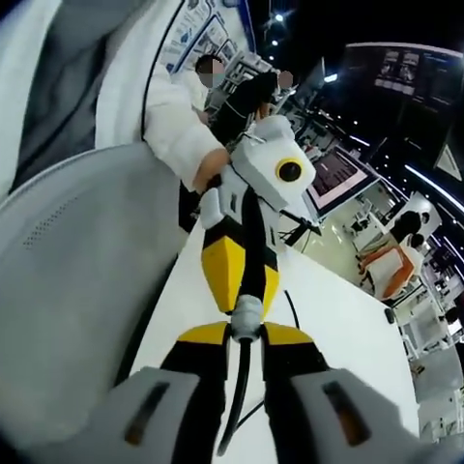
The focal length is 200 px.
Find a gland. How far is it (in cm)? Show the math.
Location: (246, 311)
Edge pixels: (231, 316), (261, 320)
Size in pixels = √((261 − 231)² + (320 − 316)²) = 30 px
Physical size ≈ 1.9 cm
Distance = focal length × physical size ÷ size in pixels = 200 × 1.9 ÷ 30 = 12.7 cm
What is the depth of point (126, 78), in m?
0.142
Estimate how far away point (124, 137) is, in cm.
19.3
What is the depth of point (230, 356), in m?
0.320
